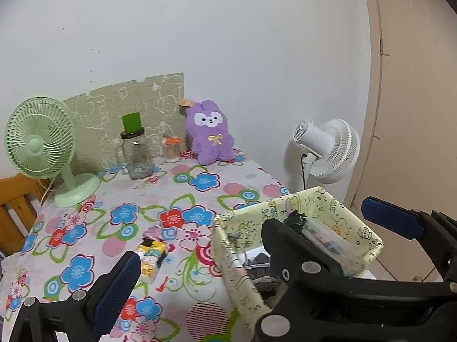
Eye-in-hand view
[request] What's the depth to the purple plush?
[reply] 576 millimeters
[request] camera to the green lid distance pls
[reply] 470 millimeters
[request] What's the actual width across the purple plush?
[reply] 114 millimeters
